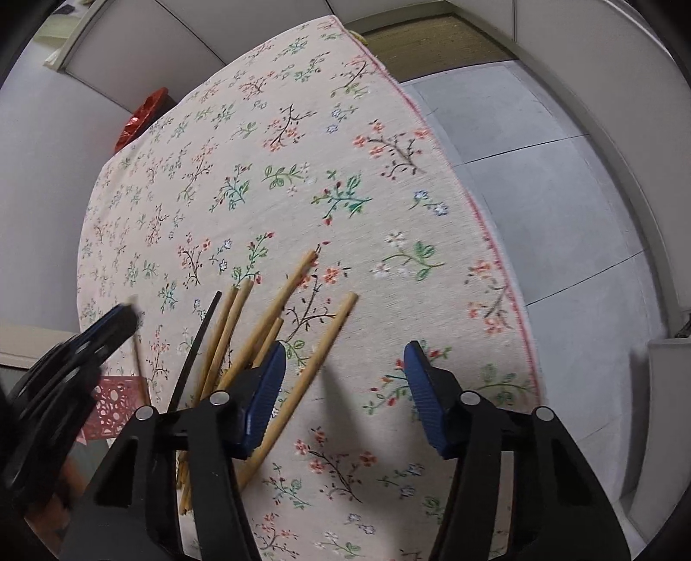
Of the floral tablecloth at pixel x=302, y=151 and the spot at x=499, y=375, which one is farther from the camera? floral tablecloth at pixel x=302, y=151
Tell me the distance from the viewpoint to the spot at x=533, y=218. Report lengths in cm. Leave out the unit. 38.8
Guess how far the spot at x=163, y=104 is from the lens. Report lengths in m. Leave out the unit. 0.498
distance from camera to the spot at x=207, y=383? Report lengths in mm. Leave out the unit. 183
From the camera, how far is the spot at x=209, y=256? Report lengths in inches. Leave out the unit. 8.2
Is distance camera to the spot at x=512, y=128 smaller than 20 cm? No
